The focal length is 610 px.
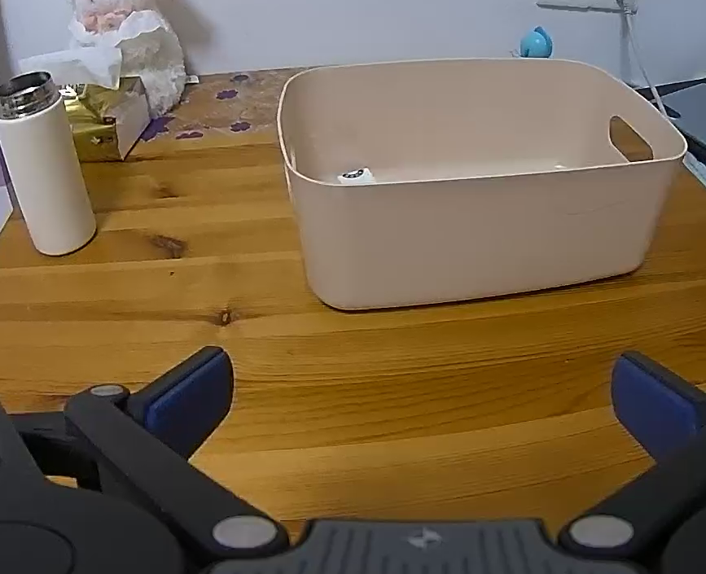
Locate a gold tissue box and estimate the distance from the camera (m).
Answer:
[108, 120], 0.606 m

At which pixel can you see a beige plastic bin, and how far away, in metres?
[463, 242], 0.396 metres

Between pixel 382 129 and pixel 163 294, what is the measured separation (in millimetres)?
248

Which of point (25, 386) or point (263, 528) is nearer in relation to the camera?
point (263, 528)

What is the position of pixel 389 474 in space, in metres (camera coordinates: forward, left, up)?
(0.346, -0.019, -0.111)

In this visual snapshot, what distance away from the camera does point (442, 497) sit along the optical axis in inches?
13.09

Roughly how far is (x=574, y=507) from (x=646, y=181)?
226 mm

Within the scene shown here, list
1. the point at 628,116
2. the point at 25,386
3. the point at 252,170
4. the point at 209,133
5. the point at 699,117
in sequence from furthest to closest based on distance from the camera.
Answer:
the point at 699,117 > the point at 209,133 > the point at 252,170 > the point at 628,116 > the point at 25,386

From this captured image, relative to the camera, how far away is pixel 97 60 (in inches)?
23.72

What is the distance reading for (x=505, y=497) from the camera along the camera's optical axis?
329mm

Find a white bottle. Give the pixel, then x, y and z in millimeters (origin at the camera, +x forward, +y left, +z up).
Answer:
(44, 165), at (450, 258, 91)

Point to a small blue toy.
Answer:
[536,44]

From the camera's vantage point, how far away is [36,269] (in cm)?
49.6

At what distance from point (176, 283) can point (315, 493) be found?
0.220 meters

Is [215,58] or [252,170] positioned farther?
[215,58]

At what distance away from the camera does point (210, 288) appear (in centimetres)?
47.5

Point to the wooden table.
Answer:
(181, 298)

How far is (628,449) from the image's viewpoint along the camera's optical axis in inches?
13.51

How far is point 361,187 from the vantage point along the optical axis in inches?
14.08

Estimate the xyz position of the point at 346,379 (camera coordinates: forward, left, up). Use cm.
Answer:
(40.2, 0.5, -6.1)

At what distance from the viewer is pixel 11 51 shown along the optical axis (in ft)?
2.461

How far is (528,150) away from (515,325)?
228 mm

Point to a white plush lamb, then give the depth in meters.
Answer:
(133,19), 0.642 meters
